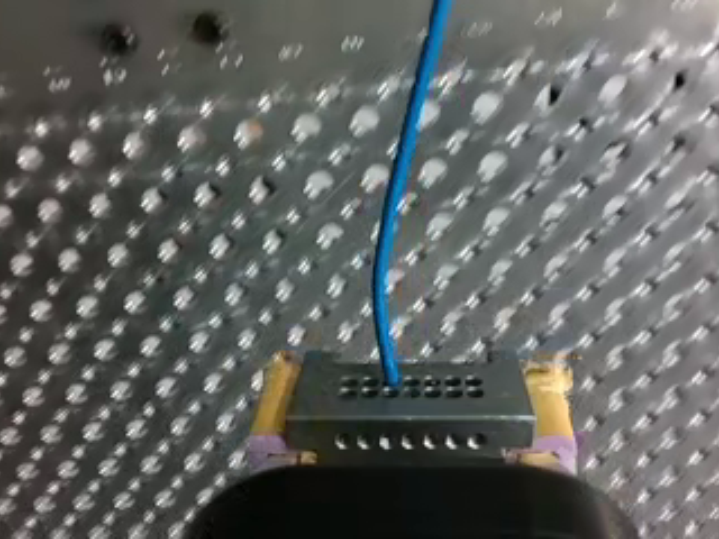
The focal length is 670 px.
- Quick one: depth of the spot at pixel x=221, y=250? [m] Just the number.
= 0.252
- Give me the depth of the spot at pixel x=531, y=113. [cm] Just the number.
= 21.4
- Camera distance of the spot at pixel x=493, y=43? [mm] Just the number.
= 207
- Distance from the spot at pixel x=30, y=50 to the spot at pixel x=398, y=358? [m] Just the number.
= 0.164
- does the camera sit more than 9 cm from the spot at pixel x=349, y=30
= Yep.
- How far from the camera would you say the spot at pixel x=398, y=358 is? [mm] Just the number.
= 261
